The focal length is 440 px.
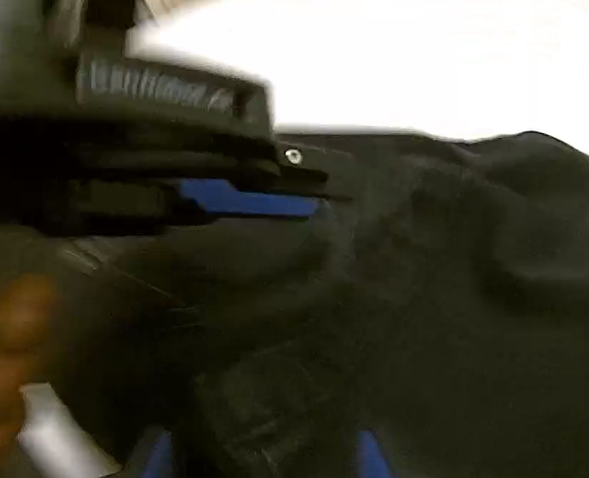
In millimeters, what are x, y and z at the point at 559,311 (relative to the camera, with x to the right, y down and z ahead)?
(130, 29, 186)

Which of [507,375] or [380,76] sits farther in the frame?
[380,76]

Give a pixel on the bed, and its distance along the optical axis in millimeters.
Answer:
(406, 54), 527 millimeters

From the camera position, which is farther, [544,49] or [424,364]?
[544,49]

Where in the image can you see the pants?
(585, 325)

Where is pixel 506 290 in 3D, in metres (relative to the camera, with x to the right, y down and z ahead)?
(0.106, 0.022, 0.203)

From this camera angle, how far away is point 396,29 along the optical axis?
0.62 meters

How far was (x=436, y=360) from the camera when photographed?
0.19m

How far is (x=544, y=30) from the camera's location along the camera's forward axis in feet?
1.73

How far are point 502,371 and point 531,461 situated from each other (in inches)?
1.71

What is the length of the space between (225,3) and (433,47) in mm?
1088

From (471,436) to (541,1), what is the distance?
2.751ft

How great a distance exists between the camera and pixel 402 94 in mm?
431

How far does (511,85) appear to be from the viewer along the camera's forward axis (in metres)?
0.40

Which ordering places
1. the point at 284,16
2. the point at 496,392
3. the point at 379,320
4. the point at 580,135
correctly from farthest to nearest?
the point at 284,16 > the point at 580,135 > the point at 379,320 > the point at 496,392

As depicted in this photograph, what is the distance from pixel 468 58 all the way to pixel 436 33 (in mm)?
126

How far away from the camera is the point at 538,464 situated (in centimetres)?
14.1

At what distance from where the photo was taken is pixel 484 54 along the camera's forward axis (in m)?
0.48

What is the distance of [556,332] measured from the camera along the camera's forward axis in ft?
0.59
